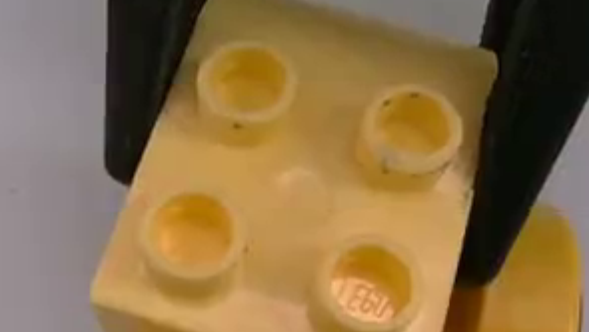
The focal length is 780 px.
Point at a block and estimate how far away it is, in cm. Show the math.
Position in the image: (278, 265)
Endpoints: (142, 160), (459, 248)
Apparent span = √((459 - 142)² + (248 - 160)²) = 329 px
True span ≈ 3.2 cm
Distance = focal length × true span / apparent span = 780 × 3.2 / 329 = 7.6 cm
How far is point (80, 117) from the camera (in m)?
0.143
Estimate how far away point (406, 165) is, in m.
0.076
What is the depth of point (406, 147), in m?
0.079
